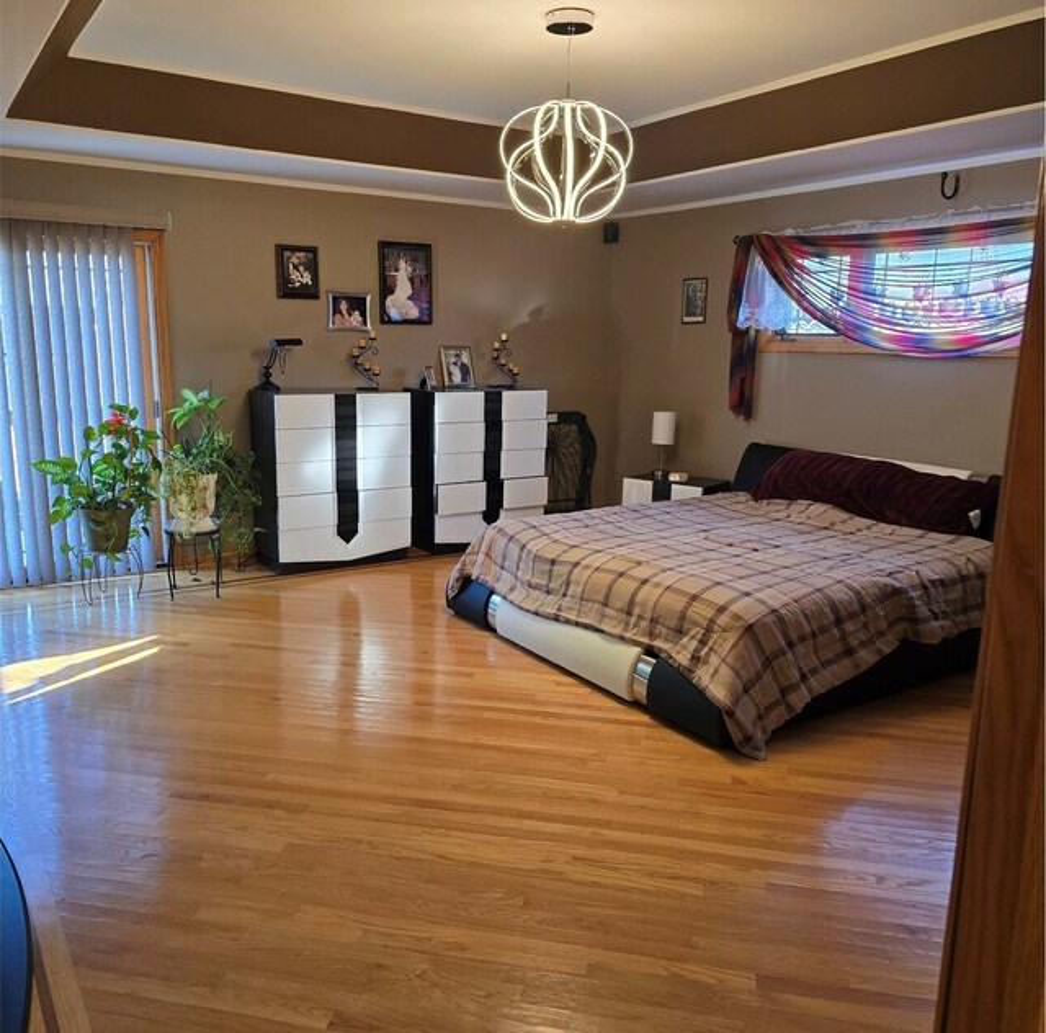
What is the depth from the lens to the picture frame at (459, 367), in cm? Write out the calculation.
Edges: (457, 346), (457, 389)
Physical size parallel to the image plane ≈ 29.9 cm
Size in the image = 389 - 346 = 43 px
Focal length ≈ 900 px
Depth = focal length * physical size / size in the image = 900 * 29.9 / 43 = 625.8 cm
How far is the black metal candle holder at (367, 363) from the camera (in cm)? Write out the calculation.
Edges: (369, 329), (376, 390)
Physical size parallel to the image plane ≈ 40.0 cm
Size in the image = sqrt((376 - 369)^2 + (390 - 329)^2) = 61 px
Depth = focal length * physical size / size in the image = 900 * 40.0 / 61 = 590.2 cm
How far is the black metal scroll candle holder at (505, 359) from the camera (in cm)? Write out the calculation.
Edges: (500, 333), (516, 386)
Physical size parallel to the image plane ≈ 39.7 cm
Size in the image = sqrt((516 - 500)^2 + (386 - 333)^2) = 55 px
Depth = focal length * physical size / size in the image = 900 * 39.7 / 55 = 649.6 cm
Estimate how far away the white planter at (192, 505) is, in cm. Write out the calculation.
Edges: (186, 472), (186, 538)
Physical size parallel to the image plane ≈ 35.7 cm
Size in the image = 538 - 472 = 66 px
Depth = focal length * physical size / size in the image = 900 * 35.7 / 66 = 486.8 cm
